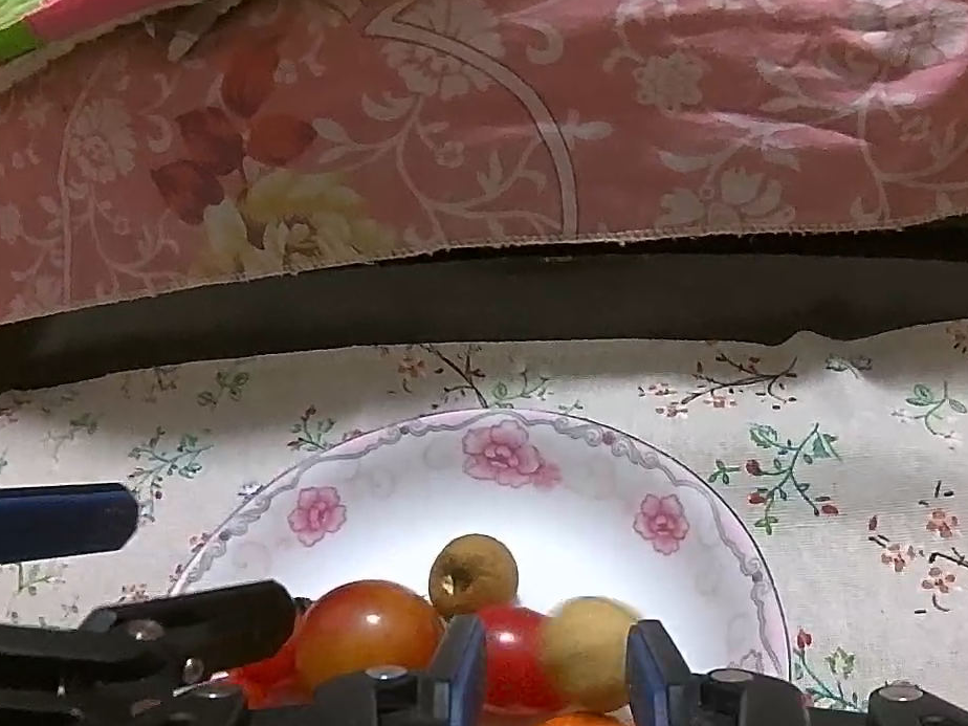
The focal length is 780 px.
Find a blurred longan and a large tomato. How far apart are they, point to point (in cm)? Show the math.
Blurred longan: at (594, 652), depth: about 17.7 cm
Large tomato: at (369, 636), depth: about 18.5 cm
Difference across the image: about 5.5 cm
Depth difference = 18.5 - 17.7 = 0.8 cm
Total distance = sqrt(difference across the image^2 + depth difference^2) = sqrt(5.5^2 + 0.8^2) = 5.6 cm
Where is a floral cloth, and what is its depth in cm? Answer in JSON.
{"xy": [966, 526], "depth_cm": 22.0}
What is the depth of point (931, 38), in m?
0.207
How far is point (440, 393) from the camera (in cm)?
30.1
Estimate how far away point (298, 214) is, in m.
0.279
